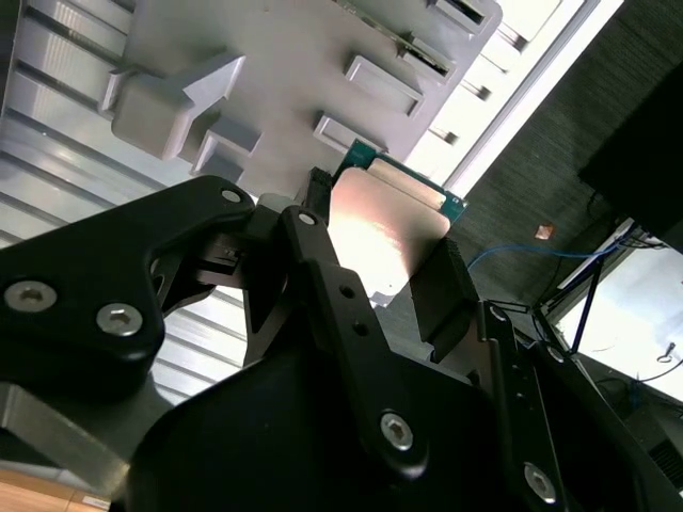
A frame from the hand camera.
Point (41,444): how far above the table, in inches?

about 11in

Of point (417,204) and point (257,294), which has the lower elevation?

point (417,204)

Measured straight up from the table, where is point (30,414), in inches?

about 11in

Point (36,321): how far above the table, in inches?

about 11in

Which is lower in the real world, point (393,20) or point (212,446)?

point (393,20)

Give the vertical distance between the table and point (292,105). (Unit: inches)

about 0in

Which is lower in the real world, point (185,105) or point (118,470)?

point (185,105)

